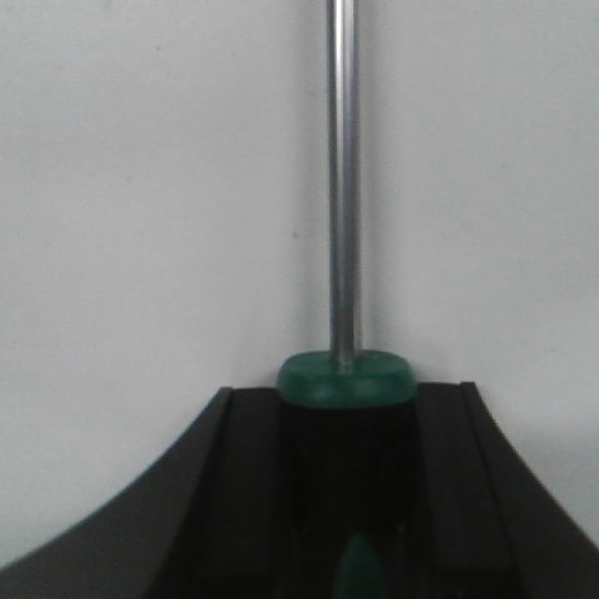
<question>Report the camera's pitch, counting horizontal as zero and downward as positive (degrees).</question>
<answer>About 80°</answer>
